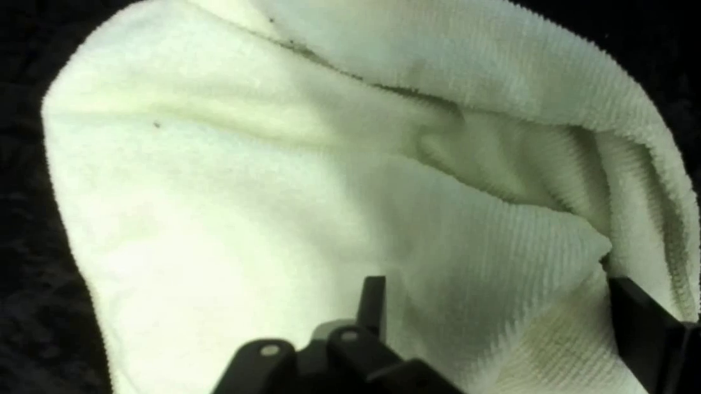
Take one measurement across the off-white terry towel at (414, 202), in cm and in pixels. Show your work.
Real size ≈ 22.2 cm
Endpoints: (69, 238), (685, 174)
Size in pixels = √((685 − 69)² + (238 − 174)²) = 619 px
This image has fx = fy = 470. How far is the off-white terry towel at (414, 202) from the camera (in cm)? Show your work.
Distance = focal length × real size / size in pixels = 470 × 22.2 / 619 = 16.9 cm
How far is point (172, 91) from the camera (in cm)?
16.3
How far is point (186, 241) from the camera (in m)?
0.187
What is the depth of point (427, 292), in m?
0.156
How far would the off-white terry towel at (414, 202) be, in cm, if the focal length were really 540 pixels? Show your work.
Distance = focal length × real size / size in pixels = 540 × 22.2 / 619 = 19.4 cm
